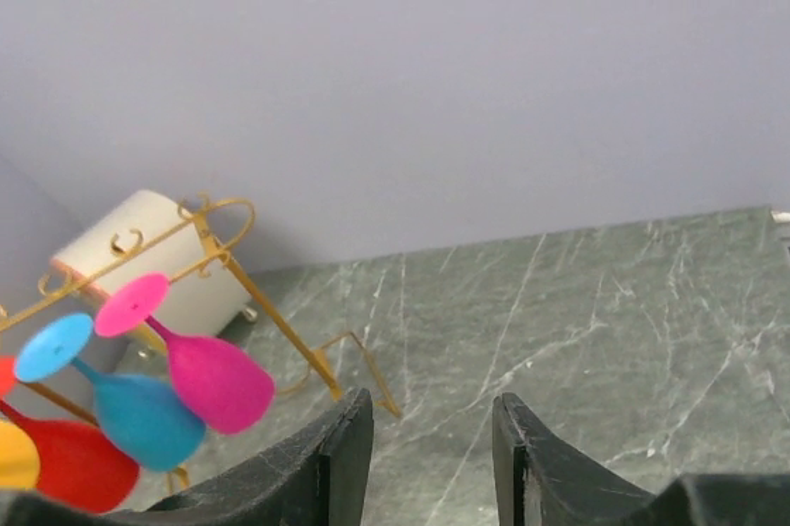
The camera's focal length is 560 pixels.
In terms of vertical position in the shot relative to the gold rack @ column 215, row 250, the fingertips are further down.
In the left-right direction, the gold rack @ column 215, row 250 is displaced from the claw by 22.3 cm to the left.
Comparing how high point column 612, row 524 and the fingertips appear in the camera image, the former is lower.
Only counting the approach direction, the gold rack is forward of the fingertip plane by 30.9 cm.
